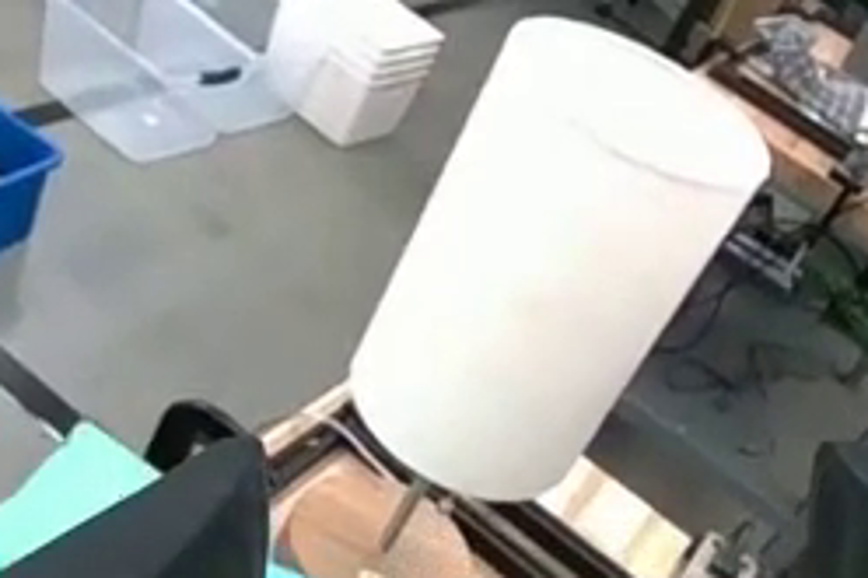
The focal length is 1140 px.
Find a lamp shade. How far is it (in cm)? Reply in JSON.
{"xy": [558, 257], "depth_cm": 59.5}
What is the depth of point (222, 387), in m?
2.097
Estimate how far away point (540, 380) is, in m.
0.636
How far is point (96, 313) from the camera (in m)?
2.110
